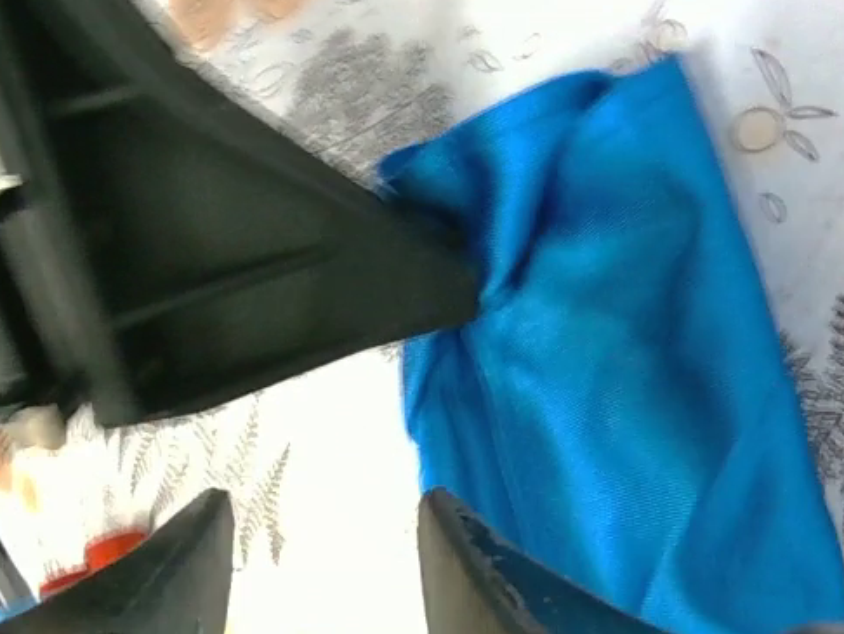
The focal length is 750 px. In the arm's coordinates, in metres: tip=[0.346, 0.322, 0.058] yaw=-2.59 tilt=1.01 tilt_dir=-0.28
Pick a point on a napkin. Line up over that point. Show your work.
Napkin: pixel (626, 386)
Where the gripper would land: (487, 454)
Offset right in the image ≈ 0.037 m
Offset up in the image ≈ 0.022 m
Image right, in the arm's axes = (cos(yaw), sin(yaw)) = (cos(-2.59), sin(-2.59)) = (-0.852, -0.524)
Image up, in the arm's axes = (-sin(yaw), cos(yaw)) = (0.524, -0.852)
Move = offset right · image right + offset up · image up = 0.037 · (-0.852, -0.524) + 0.022 · (0.524, -0.852) = (-0.020, -0.038) m
New position = tip + move = (0.346, 0.322) + (-0.020, -0.038) = (0.326, 0.284) m
Distance to move = √((-0.020)² + (-0.038)²) = 0.043 m
Lined up already (within 0.02 m)? 0.043 ≥ 0.02, so no
